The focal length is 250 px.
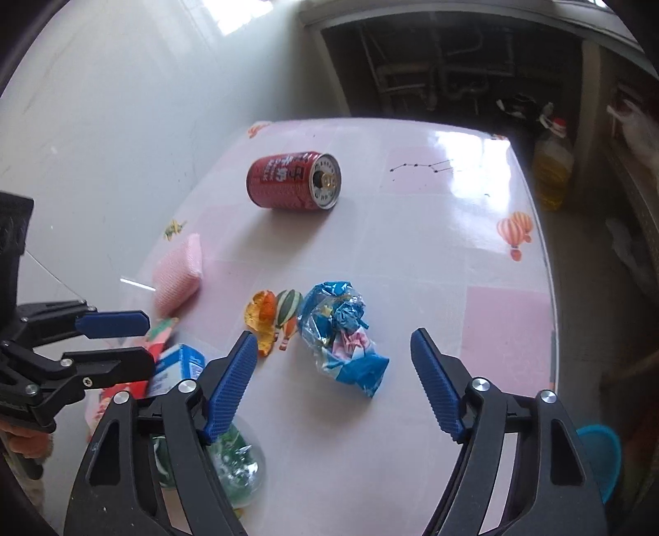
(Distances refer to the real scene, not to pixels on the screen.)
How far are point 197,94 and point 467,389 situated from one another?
67.1 cm

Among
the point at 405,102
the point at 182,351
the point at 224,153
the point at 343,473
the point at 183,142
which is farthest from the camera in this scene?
the point at 405,102

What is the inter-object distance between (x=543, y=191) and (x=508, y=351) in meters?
0.85

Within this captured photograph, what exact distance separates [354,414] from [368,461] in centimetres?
3.5

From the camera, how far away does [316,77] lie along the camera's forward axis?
77.6 cm

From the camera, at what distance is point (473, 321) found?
0.16 m

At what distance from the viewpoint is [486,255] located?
0.593 ft

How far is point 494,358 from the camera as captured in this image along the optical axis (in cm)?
13.8

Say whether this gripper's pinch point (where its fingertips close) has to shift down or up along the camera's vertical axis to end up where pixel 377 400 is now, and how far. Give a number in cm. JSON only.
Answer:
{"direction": "down", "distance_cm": 4.8}

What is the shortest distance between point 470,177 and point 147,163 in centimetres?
55.0

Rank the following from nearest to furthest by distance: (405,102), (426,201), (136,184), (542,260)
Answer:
(542,260) → (426,201) → (136,184) → (405,102)

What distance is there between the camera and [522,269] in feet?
0.53

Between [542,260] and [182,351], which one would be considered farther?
[182,351]

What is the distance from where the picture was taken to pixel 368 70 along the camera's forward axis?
1.04m

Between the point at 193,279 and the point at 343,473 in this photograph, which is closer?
the point at 343,473

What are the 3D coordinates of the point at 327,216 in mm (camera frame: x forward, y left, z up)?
(262, 10, 58)

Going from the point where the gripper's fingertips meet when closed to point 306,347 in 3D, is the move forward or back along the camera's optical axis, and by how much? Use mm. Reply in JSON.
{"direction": "forward", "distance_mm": 59}

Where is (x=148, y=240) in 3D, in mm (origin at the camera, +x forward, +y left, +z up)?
(406, 380, 62)

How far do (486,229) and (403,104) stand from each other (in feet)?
4.58

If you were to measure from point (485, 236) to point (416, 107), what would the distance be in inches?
54.08

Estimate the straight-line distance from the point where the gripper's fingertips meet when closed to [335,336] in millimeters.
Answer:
24

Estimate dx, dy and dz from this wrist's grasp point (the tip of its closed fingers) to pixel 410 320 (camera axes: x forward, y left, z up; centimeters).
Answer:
(4.5, -5.1, 0.1)

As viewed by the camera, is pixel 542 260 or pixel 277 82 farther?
pixel 277 82

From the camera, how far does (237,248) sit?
0.28 m

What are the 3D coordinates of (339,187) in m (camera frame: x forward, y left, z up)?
(0.269, -0.002, 0.092)

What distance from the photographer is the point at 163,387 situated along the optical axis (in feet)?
0.53

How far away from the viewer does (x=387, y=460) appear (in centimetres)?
12.5
